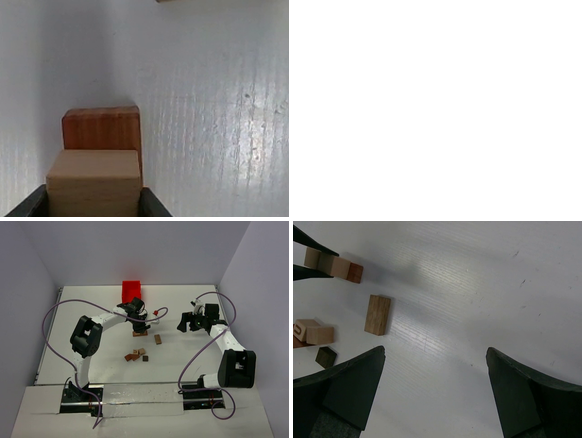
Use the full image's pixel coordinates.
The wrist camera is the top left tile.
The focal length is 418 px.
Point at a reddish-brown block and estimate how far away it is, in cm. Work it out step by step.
Location: (103, 127)
Opposite edges: (64, 143), (141, 140)
Size in pixels = √((141 - 64)² + (143 - 140)²) = 77 px
Actual size ≈ 2.9 cm
Distance from the camera = focal length · actual size / size in pixels = 418 · 2.9 / 77 = 15.7 cm
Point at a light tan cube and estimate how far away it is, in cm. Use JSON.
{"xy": [94, 196], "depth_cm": 13.0}
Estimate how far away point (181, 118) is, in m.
0.17
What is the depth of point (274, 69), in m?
0.16
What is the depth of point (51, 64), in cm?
16.4
